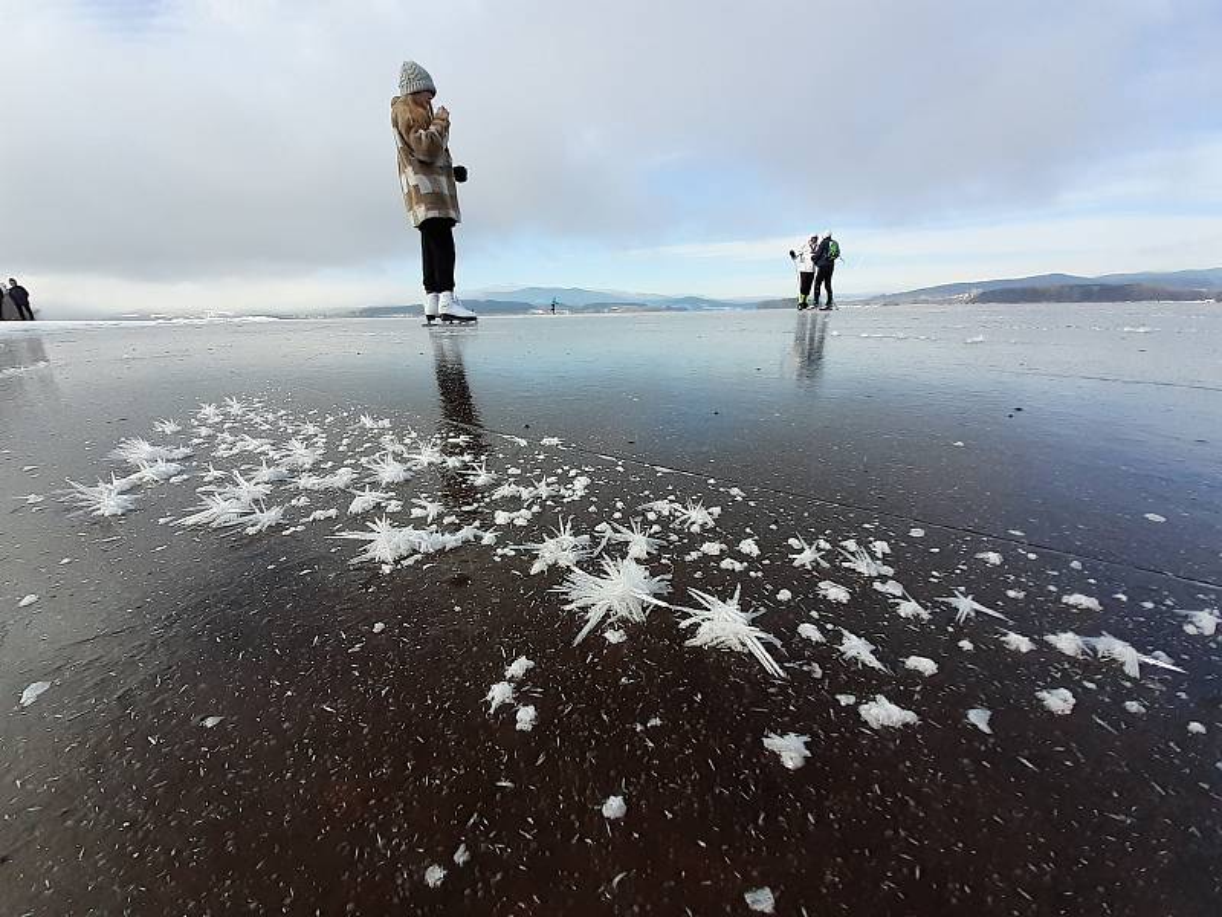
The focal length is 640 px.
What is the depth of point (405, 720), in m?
1.080
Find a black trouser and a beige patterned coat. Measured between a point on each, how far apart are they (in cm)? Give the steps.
Black trouser: pixel (437, 254), depth ≈ 434.8 cm
Beige patterned coat: pixel (425, 165), depth ≈ 400.3 cm
Difference in the image plane ≈ 44.4 cm
Depth difference = 434.8 − 400.3 = 34.5 cm
Total distance = √(difference in the image plane² + depth difference²) = √(44.4² + 34.5²) = 56.2 cm
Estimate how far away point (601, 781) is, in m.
1.031
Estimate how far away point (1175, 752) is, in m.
1.050
